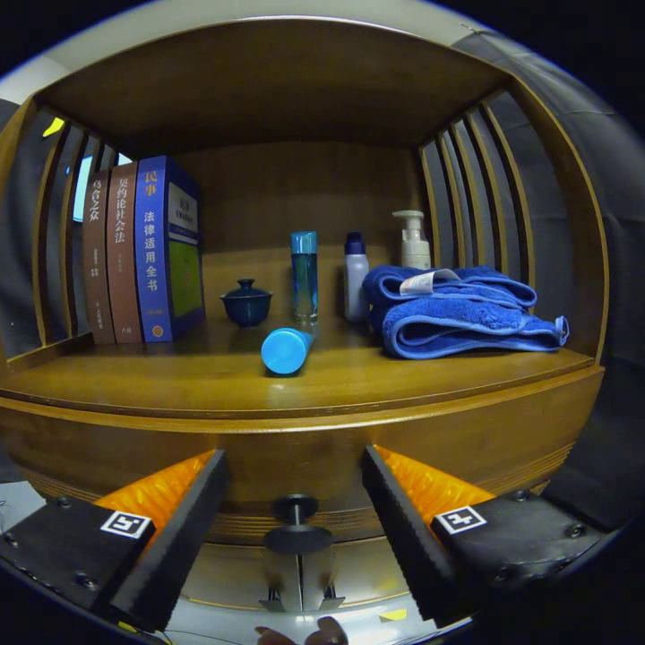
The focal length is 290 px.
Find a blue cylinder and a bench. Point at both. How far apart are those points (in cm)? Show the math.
Blue cylinder: pixel (288, 350), depth ≈ 19.7 cm
Bench: pixel (142, 382), depth ≈ 19.1 cm
Offset across the image ≈ 10.9 cm
Depth offset = 19.7 - 19.1 = 0.6 cm
Straight-line distance = √(offset across the image² + depth offset²) = √(10.9² + 0.6²) = 10.9 cm
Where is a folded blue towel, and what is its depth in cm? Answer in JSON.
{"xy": [467, 314], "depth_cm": 19.7}
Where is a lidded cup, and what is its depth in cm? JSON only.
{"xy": [246, 301], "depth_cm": 36.5}
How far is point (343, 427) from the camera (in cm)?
13.3
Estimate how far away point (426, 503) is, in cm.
8.0
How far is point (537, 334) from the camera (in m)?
0.196
